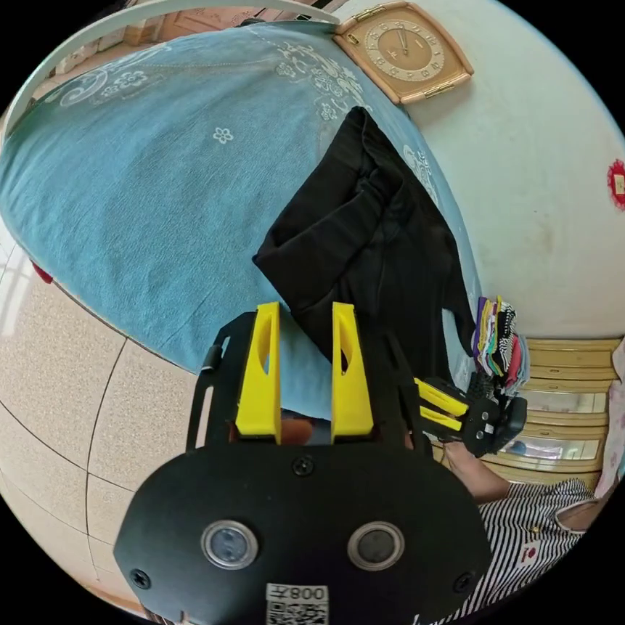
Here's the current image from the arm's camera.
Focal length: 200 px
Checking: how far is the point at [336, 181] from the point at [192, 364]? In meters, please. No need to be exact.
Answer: 0.25
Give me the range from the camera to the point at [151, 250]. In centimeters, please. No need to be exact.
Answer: 11
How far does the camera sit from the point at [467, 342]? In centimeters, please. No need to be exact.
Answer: 71
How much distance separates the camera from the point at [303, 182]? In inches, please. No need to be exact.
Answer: 8
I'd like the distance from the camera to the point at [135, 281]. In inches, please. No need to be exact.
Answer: 4
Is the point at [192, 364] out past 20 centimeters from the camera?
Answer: no
